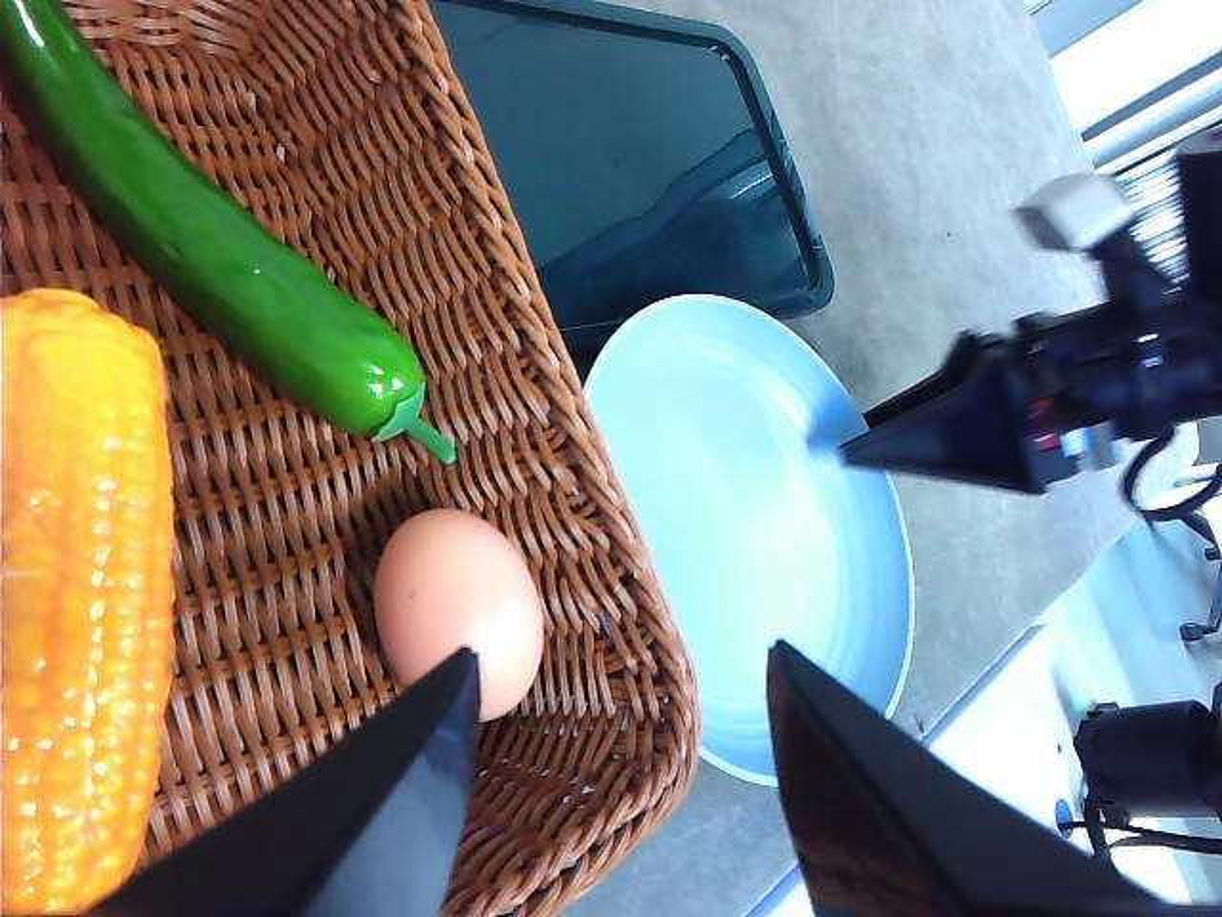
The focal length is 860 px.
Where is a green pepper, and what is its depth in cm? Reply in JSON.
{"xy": [210, 249], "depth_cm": 22.9}
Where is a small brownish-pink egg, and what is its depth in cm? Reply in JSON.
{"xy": [461, 606], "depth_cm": 23.2}
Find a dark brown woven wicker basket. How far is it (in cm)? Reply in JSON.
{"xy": [571, 480], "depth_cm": 26.1}
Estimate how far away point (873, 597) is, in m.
0.40
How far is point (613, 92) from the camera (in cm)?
41.2
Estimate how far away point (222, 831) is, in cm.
7.8
